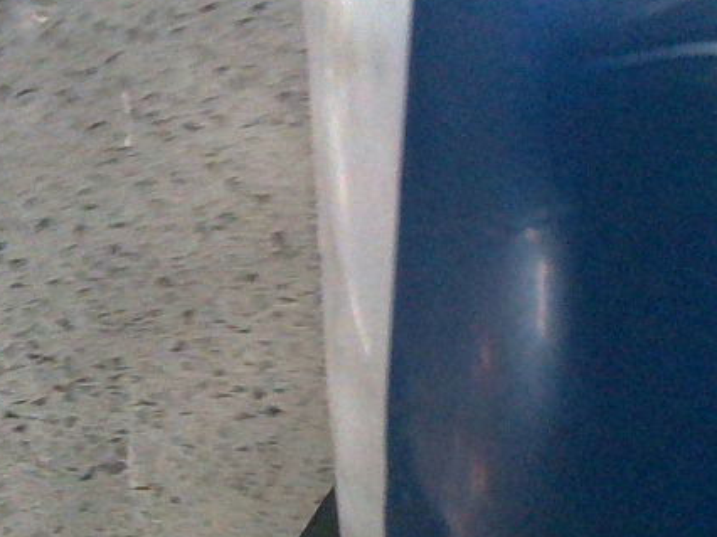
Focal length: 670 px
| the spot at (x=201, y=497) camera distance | 130 millimetres |
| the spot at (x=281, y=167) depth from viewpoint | 122 millimetres |
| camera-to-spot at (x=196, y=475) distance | 129 millimetres |
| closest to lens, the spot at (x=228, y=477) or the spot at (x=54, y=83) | The spot at (x=54, y=83) |
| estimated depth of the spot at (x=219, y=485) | 131 millimetres |
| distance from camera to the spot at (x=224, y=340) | 125 millimetres |
